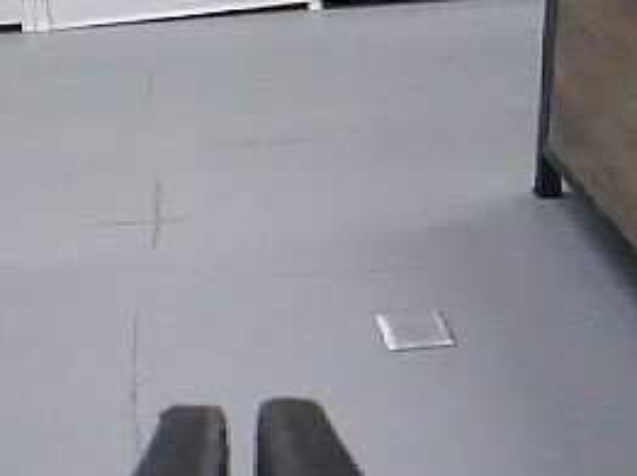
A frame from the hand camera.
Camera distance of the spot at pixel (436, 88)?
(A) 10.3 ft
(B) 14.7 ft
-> A
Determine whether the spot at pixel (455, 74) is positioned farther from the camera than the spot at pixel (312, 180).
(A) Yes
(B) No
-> A
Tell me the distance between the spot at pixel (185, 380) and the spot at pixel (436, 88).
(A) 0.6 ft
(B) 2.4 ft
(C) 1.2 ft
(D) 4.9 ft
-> D
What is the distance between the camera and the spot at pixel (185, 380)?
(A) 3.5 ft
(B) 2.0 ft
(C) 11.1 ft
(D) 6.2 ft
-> D
